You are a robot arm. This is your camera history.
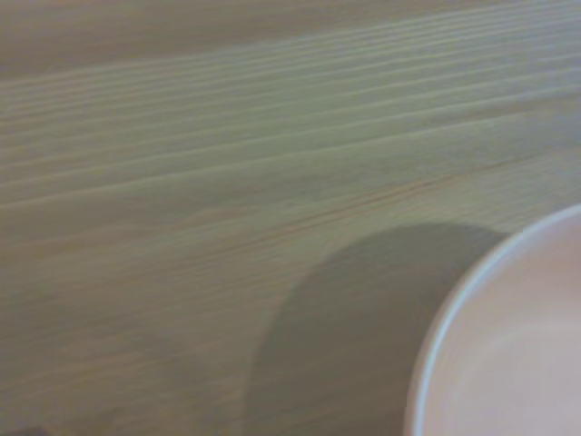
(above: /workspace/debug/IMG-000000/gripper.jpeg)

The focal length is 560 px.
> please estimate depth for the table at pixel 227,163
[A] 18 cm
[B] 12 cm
[A] 18 cm
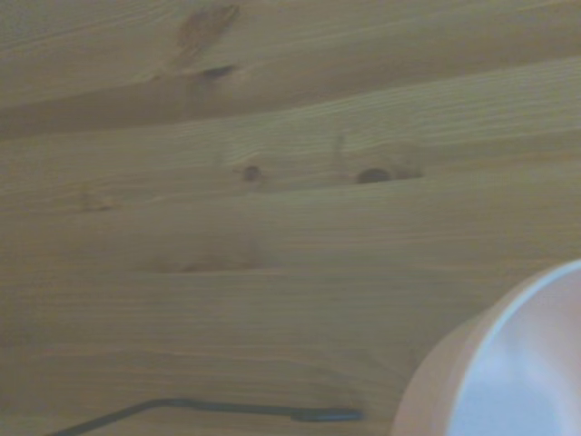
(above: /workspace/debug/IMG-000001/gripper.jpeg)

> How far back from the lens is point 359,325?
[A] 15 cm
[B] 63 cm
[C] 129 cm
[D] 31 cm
[D] 31 cm
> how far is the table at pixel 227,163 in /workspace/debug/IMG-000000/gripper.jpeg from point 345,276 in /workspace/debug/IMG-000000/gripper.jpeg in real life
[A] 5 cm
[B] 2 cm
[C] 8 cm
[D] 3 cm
[A] 5 cm
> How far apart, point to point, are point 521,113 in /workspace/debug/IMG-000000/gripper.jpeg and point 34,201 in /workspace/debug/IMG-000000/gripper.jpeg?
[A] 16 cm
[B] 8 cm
[A] 16 cm
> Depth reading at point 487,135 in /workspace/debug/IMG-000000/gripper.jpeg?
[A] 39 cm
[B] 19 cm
[B] 19 cm
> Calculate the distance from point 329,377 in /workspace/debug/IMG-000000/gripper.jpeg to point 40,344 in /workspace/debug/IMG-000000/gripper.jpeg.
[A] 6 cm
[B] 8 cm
[B] 8 cm
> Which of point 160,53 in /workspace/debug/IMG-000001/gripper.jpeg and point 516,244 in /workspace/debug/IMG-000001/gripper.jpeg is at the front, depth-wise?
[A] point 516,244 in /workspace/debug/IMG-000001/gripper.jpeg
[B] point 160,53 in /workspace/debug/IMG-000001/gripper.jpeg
[A] point 516,244 in /workspace/debug/IMG-000001/gripper.jpeg
